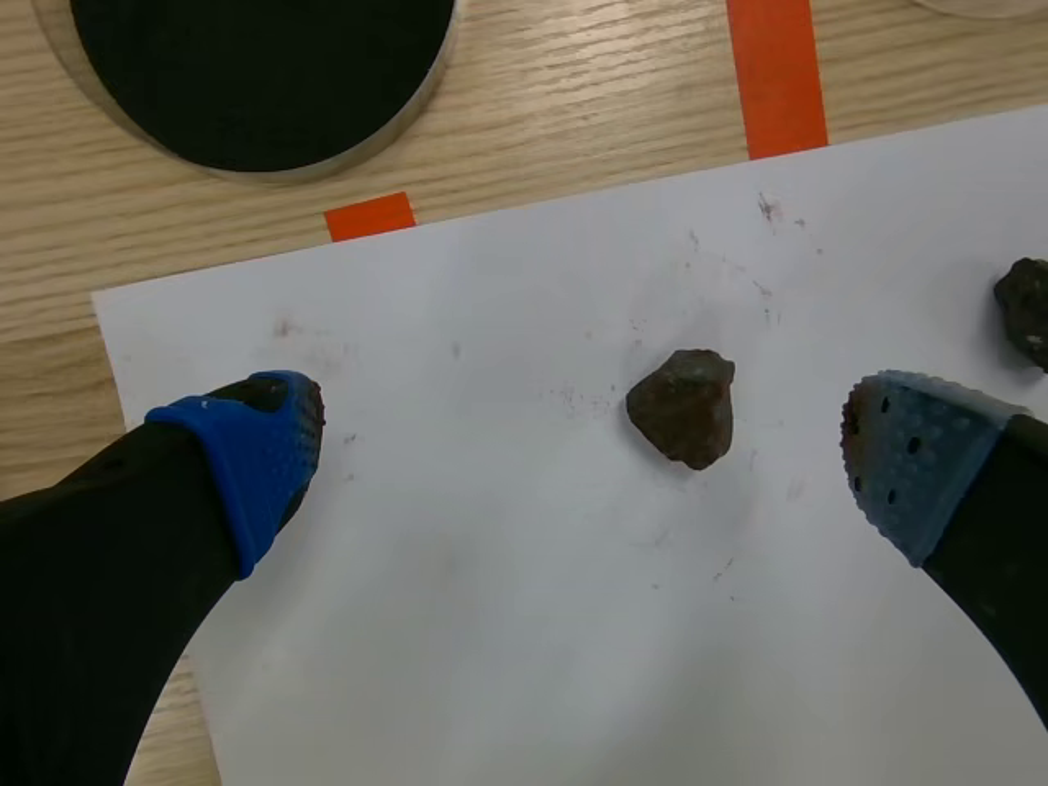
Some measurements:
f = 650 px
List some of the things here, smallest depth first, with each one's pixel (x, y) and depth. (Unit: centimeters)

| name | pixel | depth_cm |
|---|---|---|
| brown rock | [683, 408] | 14.4 |
| black round disc | [236, 85] | 14.5 |
| orange tape strip | [392, 212] | 15.3 |
| orange tape strip | [773, 41] | 15.3 |
| white paper sheet | [485, 577] | 16.3 |

